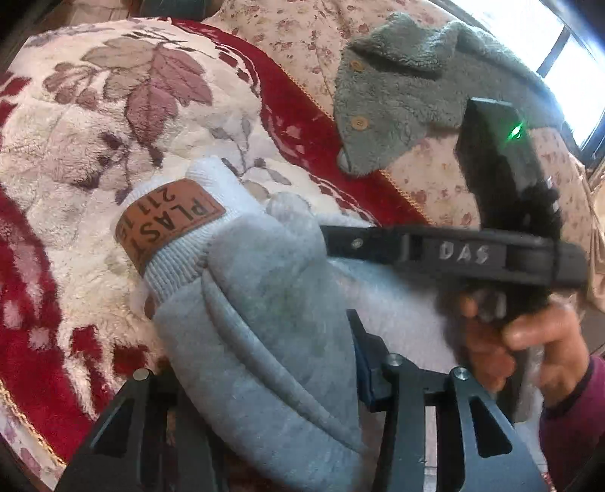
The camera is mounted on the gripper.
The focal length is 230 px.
**Question:** whats closer to the camera the spot at pixel x=492, y=236 or the grey-green fleece jacket at x=408, y=94
**Answer:** It's the spot at pixel x=492, y=236.

**Question:** From where this photo was taken, how far away is the spot at pixel x=242, y=177 (meters)?
**Answer:** 0.232 meters or so.

**Question:** Estimate the distance between the camera and the floral sofa cover at x=434, y=181. In meters, please.
**Answer:** Approximately 0.357 meters.

**Question:** Give me the range from the camera to the spot at pixel x=288, y=292. In meters, please.
**Answer:** Its depth is about 0.075 meters.

